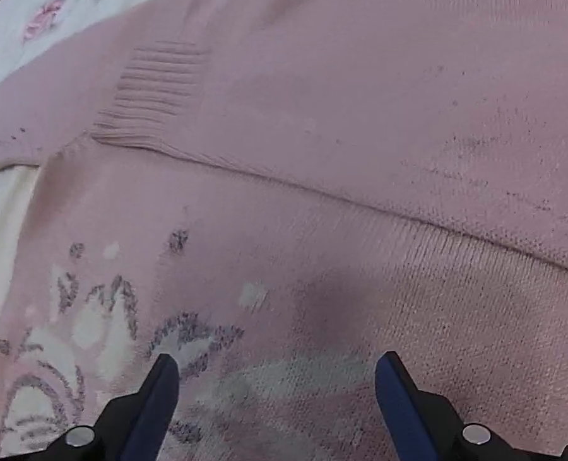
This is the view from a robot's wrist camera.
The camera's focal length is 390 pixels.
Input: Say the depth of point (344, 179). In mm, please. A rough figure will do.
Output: roughly 170 millimetres
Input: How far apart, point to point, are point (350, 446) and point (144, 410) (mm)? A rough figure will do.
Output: roughly 84 millimetres
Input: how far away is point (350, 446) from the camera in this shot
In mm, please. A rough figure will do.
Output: roughly 130 millimetres
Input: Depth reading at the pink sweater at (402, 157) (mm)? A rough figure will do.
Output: roughly 163 millimetres
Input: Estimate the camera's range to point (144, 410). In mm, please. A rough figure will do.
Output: roughly 86 millimetres
